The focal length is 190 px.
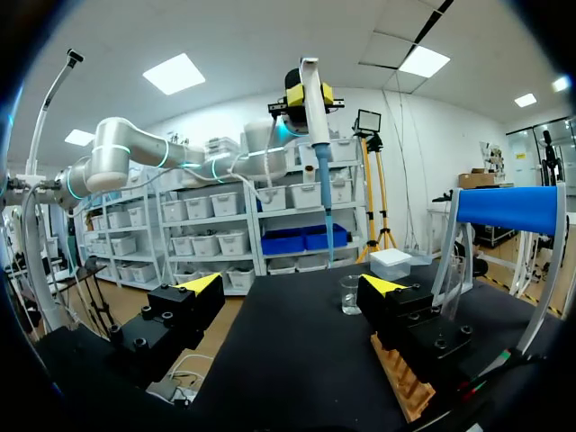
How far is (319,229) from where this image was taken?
221.8cm

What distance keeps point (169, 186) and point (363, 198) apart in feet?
7.60

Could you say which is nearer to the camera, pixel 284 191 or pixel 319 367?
pixel 319 367

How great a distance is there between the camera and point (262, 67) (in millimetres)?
1763

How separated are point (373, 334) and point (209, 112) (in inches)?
117.96

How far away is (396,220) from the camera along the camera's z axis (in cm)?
234.4

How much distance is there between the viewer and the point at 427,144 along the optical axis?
2296 millimetres

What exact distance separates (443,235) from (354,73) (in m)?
2.66

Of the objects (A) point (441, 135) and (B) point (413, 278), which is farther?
(A) point (441, 135)

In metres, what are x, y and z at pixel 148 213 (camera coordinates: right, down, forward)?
(-1.771, 0.044, 1.858)

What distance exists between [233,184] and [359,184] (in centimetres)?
155.4

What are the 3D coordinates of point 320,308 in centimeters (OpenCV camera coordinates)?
(7.6, 25.5, 44.4)

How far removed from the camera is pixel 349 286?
385 mm

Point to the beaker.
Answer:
(349, 294)

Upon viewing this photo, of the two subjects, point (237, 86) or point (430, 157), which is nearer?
point (237, 86)

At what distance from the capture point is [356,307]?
379mm

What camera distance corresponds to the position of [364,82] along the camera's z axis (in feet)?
6.98

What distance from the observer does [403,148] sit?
230.9 centimetres
